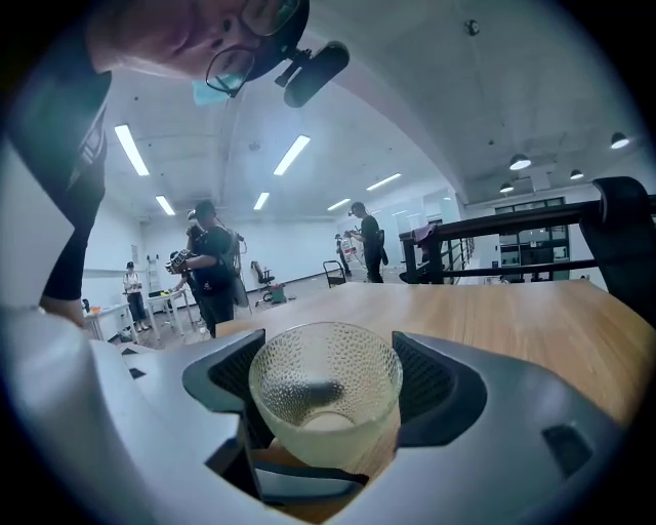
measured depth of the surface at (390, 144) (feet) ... 11.5
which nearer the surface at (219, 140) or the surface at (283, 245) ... surface at (219, 140)
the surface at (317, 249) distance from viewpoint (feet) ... 22.3
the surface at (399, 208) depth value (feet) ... 17.3
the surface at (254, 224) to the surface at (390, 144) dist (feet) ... 17.9
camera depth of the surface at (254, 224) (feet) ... 18.8
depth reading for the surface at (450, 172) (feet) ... 8.0
